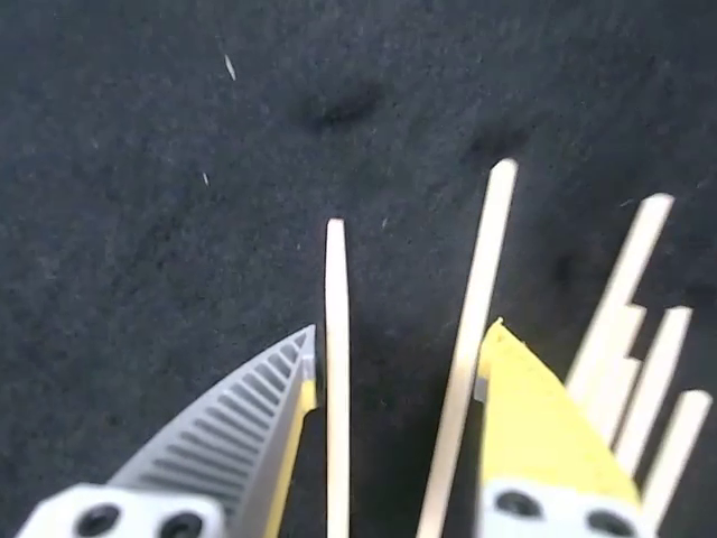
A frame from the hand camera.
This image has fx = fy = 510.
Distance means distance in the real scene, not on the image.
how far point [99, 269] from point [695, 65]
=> 16.7 cm.
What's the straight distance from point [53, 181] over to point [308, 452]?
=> 9.5 cm.
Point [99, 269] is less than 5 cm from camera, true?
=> No.
